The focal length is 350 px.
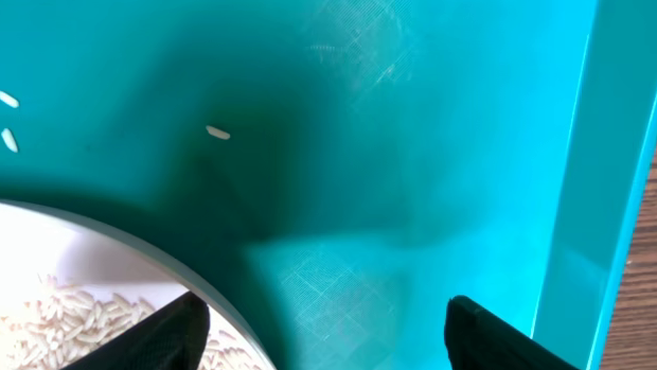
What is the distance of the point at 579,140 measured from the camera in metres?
0.111

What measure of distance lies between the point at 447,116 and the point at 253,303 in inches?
3.39

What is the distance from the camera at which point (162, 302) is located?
0.100m

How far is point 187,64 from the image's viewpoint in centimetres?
9.3

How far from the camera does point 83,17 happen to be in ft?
0.286

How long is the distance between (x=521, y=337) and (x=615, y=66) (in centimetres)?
8.9

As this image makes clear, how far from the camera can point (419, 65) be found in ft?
0.329

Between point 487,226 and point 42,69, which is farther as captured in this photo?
point 487,226

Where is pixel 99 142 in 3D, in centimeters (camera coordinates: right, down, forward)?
(-6.4, -1.2, 9.5)

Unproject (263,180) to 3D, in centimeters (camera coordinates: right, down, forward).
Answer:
(-2.0, -0.1, 10.3)

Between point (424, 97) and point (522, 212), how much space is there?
0.054 meters

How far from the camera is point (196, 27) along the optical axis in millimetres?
91

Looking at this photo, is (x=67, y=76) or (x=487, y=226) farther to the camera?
(x=487, y=226)

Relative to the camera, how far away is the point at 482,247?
0.388 feet

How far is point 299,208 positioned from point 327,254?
19mm

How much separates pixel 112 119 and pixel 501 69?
0.113 metres

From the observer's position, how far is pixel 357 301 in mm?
118

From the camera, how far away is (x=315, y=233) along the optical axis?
0.110 metres

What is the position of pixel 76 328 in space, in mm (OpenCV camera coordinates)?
(-73, 41, 98)
